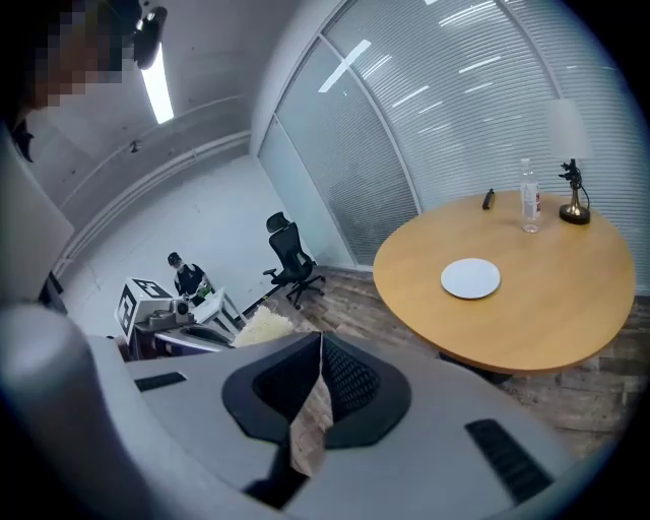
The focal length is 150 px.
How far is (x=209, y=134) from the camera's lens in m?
1.897

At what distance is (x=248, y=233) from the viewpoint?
2679mm

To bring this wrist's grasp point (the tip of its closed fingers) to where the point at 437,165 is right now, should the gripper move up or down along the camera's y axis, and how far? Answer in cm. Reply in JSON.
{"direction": "up", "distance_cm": 68.6}

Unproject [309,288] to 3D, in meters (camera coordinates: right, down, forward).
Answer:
(-0.226, 0.468, 2.262)

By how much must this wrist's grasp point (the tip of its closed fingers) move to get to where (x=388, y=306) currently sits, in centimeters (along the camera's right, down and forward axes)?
(19.1, 8.6, 30.4)

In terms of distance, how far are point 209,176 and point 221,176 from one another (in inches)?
9.26

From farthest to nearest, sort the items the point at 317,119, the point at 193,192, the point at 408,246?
1. the point at 193,192
2. the point at 317,119
3. the point at 408,246

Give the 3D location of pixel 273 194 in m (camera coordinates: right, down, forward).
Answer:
(-1.021, -1.281, 2.878)

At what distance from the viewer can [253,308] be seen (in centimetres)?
270.2

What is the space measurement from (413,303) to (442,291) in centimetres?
8.3

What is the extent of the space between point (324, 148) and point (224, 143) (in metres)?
2.118

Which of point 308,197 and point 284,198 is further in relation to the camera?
point 284,198

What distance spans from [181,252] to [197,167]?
1.624 m

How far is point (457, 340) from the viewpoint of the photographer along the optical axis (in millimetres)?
221

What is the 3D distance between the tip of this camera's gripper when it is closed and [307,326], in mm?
1735

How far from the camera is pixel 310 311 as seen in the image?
190.0 centimetres

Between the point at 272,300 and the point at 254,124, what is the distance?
3179 mm

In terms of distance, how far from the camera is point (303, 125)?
1.427 m

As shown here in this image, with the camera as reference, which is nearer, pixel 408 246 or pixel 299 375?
pixel 299 375

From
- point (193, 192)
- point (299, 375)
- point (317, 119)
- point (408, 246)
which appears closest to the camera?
point (299, 375)

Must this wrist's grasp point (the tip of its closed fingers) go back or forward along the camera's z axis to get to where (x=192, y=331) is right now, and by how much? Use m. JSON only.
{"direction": "forward", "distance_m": 0.048}

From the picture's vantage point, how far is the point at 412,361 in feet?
0.214

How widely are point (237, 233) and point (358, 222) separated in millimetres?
2168

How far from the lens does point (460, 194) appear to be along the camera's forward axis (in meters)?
0.787

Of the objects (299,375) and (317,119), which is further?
(317,119)

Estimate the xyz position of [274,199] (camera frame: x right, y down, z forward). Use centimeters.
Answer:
(-99.7, -117.5, 289.1)

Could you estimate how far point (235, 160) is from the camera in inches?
97.89
